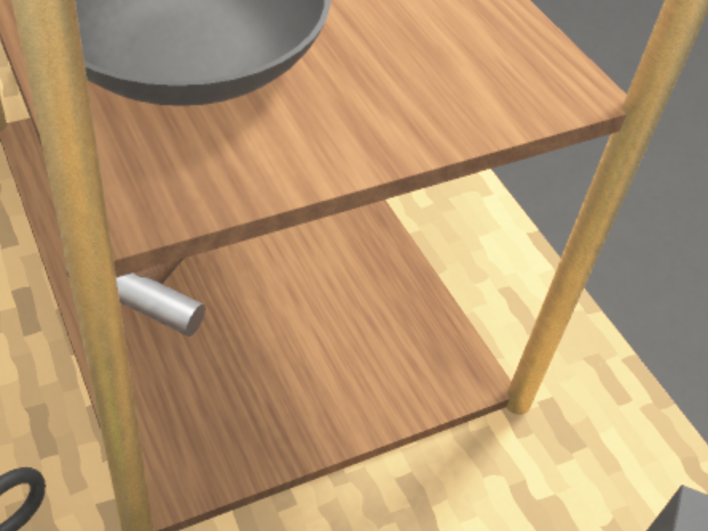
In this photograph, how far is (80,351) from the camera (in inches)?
26.63

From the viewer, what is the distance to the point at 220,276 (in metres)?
0.736

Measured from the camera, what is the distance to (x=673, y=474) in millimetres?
676

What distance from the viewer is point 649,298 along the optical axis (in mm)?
1632

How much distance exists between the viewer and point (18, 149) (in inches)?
31.80

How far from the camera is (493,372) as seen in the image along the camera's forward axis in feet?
2.305

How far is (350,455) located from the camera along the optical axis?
645mm

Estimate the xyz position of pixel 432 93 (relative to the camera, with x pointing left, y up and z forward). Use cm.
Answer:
(-4.0, 8.8, 48.5)

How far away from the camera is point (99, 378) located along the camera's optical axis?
436mm

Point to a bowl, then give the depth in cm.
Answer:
[193,7], 50.9 cm
